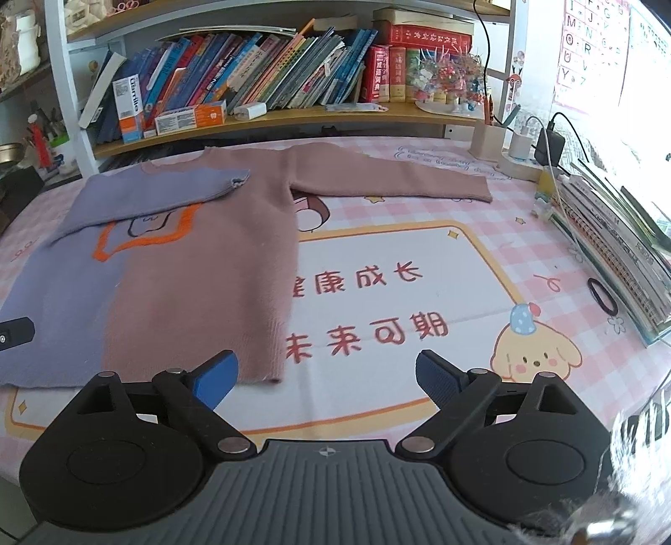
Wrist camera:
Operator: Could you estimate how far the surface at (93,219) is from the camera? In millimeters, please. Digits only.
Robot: 352
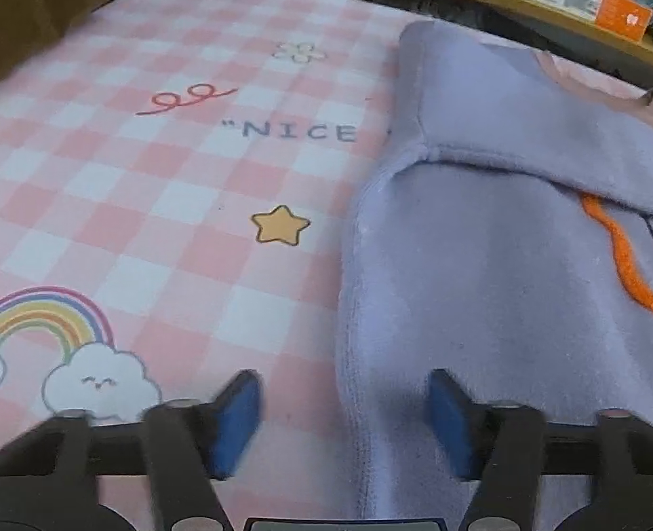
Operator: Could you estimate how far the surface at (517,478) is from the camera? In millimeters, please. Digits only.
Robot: 71
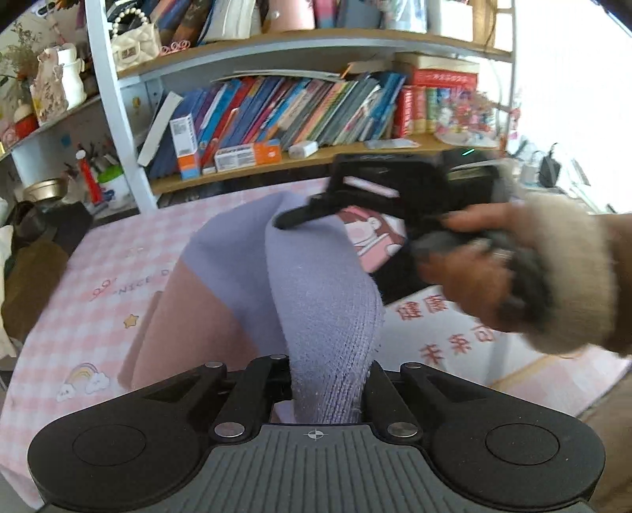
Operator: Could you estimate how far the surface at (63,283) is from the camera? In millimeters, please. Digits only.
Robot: 433
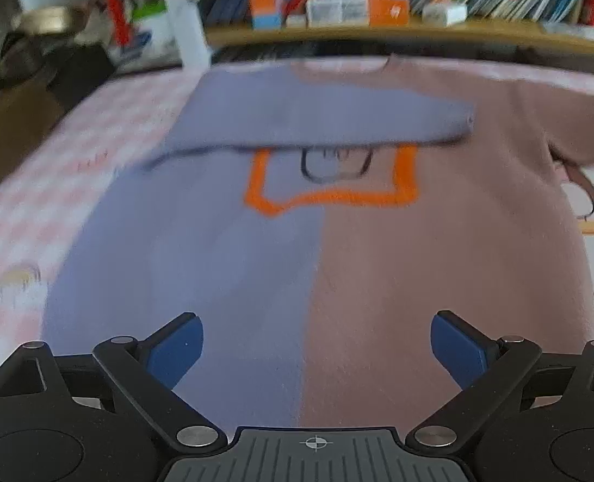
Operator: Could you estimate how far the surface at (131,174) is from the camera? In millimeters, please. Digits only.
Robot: 365
